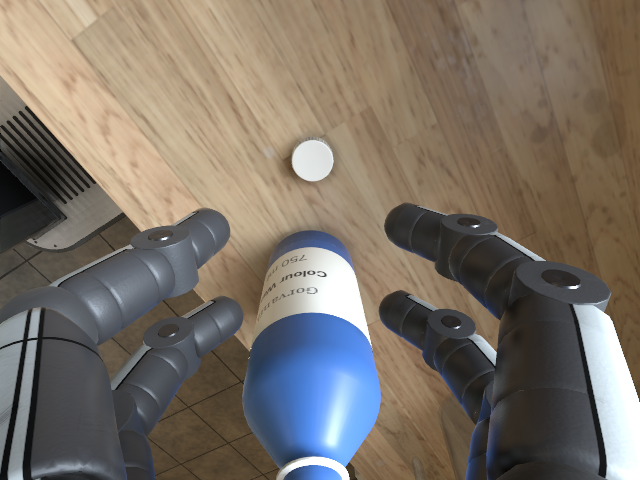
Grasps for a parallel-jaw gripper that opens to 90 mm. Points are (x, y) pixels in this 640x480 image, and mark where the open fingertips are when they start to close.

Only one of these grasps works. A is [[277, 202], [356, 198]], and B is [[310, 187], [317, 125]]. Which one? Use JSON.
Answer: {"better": "B", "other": "misses"}

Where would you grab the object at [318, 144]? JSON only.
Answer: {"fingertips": [[279, 158], [346, 155]]}

